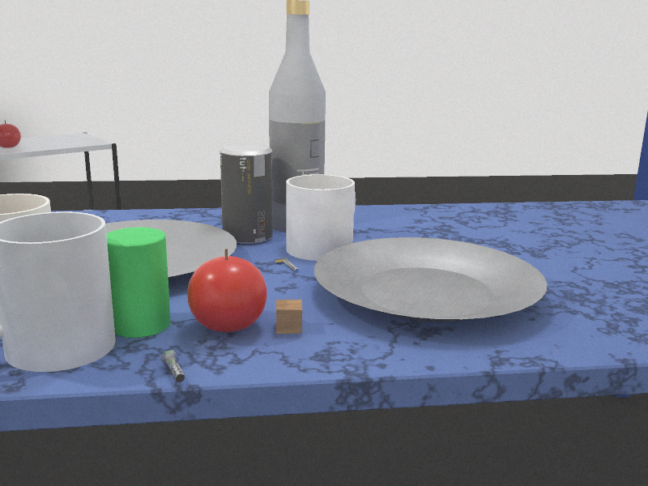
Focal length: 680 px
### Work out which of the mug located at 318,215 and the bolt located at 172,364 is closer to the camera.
the bolt

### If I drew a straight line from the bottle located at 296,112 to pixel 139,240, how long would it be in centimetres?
about 34.8 cm

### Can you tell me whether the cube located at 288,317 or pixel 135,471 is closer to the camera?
the cube located at 288,317

